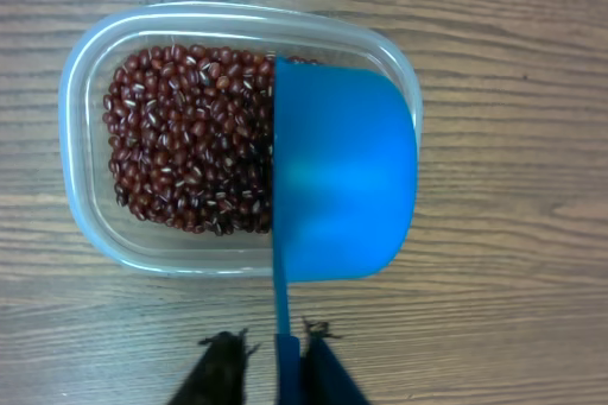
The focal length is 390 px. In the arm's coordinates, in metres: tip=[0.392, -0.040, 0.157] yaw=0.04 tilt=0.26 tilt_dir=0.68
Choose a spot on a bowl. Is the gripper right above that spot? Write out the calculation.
Bowl: at (153, 248)
Spot straight below the gripper: (234, 221)
Error right in the picture ≈ -0.040 m
Error up in the picture ≈ -0.008 m
Picture right, in the arm's axes = (cos(yaw), sin(yaw)) = (cos(0.04), sin(0.04)) = (0.999, 0.040)
Picture up, in the arm's axes = (-sin(yaw), cos(yaw)) = (-0.040, 0.999)
Move = error right × picture right + error up × picture up = -0.040 × (0.999, 0.040) + (-0.008) × (-0.040, 0.999) = (-0.040, -0.010) m
New position = tip + move = (0.392, -0.040) + (-0.040, -0.010) = (0.352, -0.050) m
Length of the move = √((-0.040)² + (-0.010)²) = 0.041 m
Lined up (within 0.02 m)? 0.041 ≥ 0.02, so no
